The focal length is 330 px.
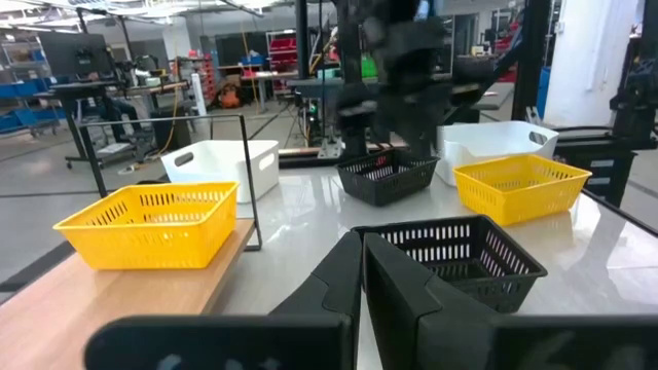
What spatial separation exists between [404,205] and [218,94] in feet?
11.94

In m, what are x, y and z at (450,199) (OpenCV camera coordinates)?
(0.207, 0.020, 0.580)

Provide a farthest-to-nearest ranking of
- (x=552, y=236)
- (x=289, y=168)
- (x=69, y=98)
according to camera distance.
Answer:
(x=69, y=98) > (x=289, y=168) > (x=552, y=236)

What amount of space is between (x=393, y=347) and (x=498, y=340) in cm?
4.1

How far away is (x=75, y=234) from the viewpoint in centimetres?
34.3

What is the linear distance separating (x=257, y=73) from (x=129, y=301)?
3623mm

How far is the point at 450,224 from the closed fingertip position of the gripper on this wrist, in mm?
317

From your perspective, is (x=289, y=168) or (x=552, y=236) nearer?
(x=552, y=236)

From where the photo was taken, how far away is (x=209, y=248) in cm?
36.5

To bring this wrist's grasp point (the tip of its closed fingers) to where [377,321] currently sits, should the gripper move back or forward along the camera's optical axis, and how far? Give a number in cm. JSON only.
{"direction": "back", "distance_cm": 2.5}

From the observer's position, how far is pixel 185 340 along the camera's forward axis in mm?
35

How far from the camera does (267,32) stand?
3589 mm

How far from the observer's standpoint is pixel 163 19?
3467mm

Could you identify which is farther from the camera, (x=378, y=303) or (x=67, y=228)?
(x=67, y=228)

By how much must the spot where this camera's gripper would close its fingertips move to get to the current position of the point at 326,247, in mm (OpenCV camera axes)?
(-18, 62, 351)

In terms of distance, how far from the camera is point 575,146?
72.8 centimetres

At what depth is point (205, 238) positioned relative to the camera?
350 millimetres

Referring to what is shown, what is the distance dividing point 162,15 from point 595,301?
13.728 ft

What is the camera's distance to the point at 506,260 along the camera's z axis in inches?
13.84

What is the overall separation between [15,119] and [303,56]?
4058mm

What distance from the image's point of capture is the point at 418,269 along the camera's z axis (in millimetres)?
77

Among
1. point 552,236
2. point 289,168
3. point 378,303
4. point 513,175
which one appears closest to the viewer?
point 378,303

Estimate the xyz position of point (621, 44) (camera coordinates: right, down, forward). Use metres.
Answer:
(2.333, -1.158, 2.657)

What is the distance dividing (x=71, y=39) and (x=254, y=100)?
1779 mm

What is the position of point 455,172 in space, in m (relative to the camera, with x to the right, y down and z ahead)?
(0.210, -0.028, 0.564)

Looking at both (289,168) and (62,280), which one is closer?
(62,280)

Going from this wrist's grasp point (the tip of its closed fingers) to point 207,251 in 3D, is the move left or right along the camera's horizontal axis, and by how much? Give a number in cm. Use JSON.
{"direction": "left", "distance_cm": 14.5}
